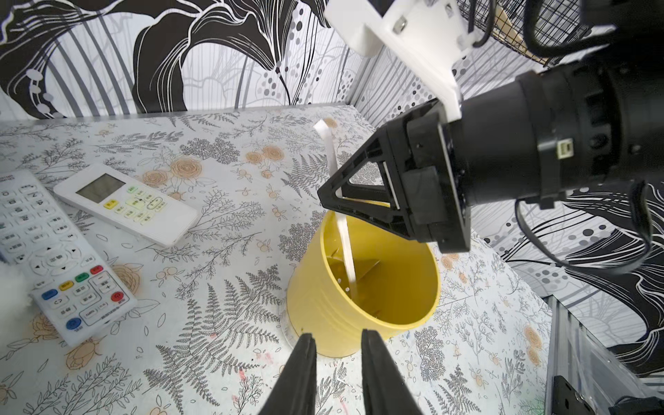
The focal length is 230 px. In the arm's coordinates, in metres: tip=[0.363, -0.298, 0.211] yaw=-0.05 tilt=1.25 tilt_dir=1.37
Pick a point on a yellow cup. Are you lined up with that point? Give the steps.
Yellow cup: pixel (397, 274)
Where the gripper would land if lowered vertically: (251, 400)
Error right in the picture ≈ 0.115 m
Error up in the picture ≈ 0.098 m
Picture right, in the arm's axes = (cos(yaw), sin(yaw)) = (cos(-0.05), sin(-0.05)) = (0.999, -0.050)
Picture up, in the arm's axes = (-sin(yaw), cos(yaw)) = (0.050, 0.999)
Move = error right × picture right + error up × picture up = 0.115 × (0.999, -0.050) + 0.098 × (0.050, 0.999) = (0.120, 0.092) m
Goal = tip + move = (0.363, -0.298) + (0.120, 0.092) = (0.483, -0.206) m
Distance to move = √(0.120² + 0.092²) = 0.151 m
Lined up (within 0.02 m)? 0.151 ≥ 0.02, so no
